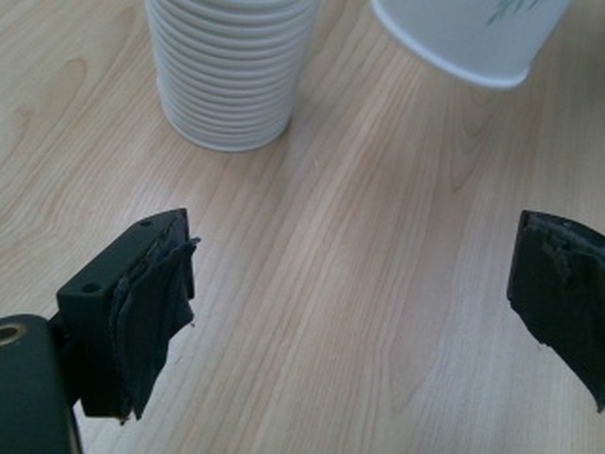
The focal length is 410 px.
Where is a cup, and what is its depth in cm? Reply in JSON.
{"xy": [227, 42], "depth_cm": 15.7}
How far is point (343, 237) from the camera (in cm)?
21.2
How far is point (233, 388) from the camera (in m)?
0.17
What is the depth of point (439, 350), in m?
0.20
